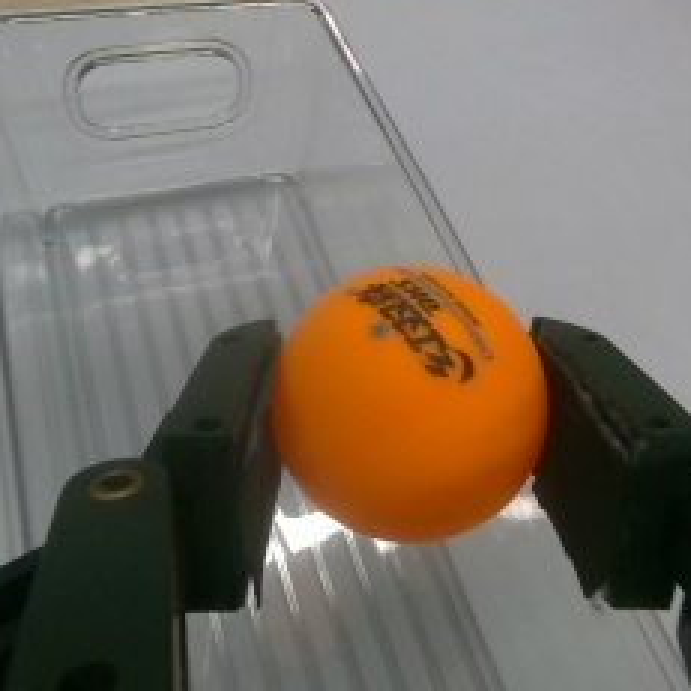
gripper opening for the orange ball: 1.3 inches.
